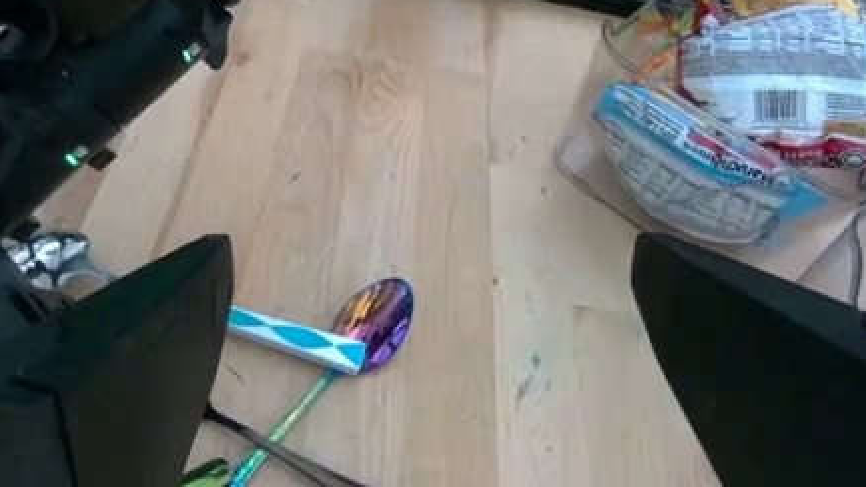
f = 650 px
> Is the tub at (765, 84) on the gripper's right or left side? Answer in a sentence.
The side of the gripper that the tub at (765, 84) is on is the right.
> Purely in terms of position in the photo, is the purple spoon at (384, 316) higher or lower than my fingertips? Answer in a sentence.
In the photo, the purple spoon at (384, 316) appears lower than the fingertips.
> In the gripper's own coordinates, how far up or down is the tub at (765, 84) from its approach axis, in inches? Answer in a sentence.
The TCP, moving up or down in gripper coordinates to center on the tub at (765, 84), needs to go 1.6 in down.
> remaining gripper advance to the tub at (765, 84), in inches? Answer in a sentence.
Counting only the direction the gripper points, the tub at (765, 84) is ahead of the jaw tips by 10.7 in.
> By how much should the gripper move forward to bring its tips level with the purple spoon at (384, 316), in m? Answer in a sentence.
Depth-wise, along the approach, the purple spoon at (384, 316) lies in front of the fingers by 0.183 m.
